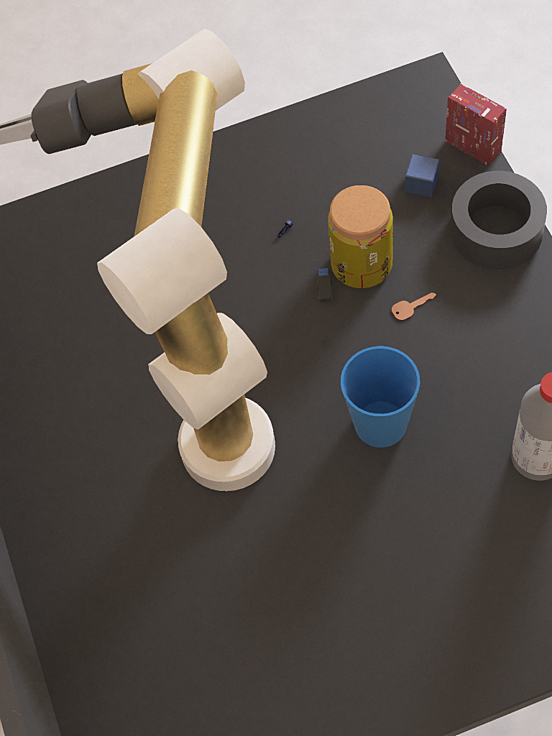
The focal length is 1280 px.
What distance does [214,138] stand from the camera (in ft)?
5.59

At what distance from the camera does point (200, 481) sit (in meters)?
1.46

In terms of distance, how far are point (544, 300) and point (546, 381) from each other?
0.882ft

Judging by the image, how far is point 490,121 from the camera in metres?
1.57

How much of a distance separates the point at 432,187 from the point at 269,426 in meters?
0.39

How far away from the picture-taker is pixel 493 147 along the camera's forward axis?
1.62 m

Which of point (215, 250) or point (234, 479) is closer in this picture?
point (215, 250)

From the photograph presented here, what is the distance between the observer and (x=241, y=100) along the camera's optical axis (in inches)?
107.56

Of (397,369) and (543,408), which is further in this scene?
(397,369)

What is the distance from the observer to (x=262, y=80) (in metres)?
2.75

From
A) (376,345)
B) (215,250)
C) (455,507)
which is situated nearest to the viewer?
(215,250)

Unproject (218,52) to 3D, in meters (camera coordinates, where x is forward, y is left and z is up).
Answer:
(1.413, 0.063, 0.348)

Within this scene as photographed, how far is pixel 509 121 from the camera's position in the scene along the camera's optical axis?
2.65m

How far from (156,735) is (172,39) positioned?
186.2 centimetres

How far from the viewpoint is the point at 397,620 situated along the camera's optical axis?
1376 millimetres

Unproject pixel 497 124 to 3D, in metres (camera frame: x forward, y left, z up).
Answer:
(1.587, -0.275, 0.302)

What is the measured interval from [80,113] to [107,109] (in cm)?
3.2
